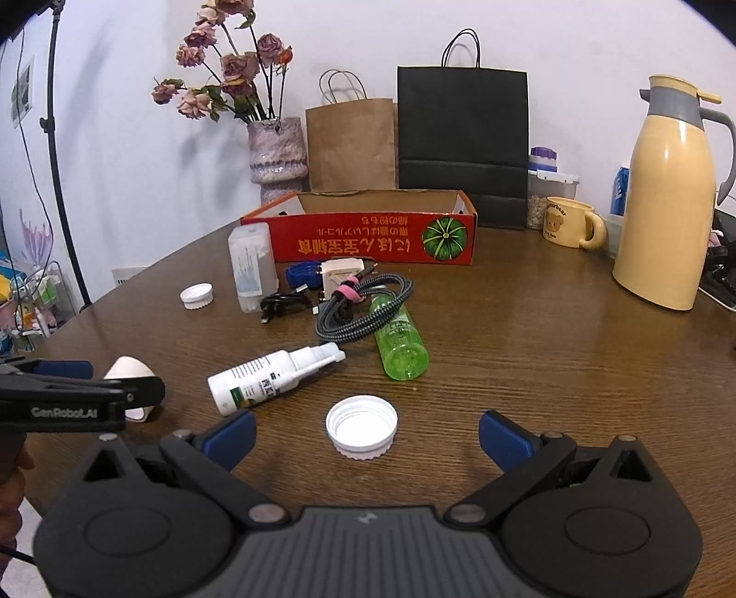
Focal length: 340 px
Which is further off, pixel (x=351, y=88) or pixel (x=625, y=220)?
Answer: pixel (x=351, y=88)
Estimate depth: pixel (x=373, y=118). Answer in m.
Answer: 0.615 m
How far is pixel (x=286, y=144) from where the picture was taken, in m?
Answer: 0.640 m
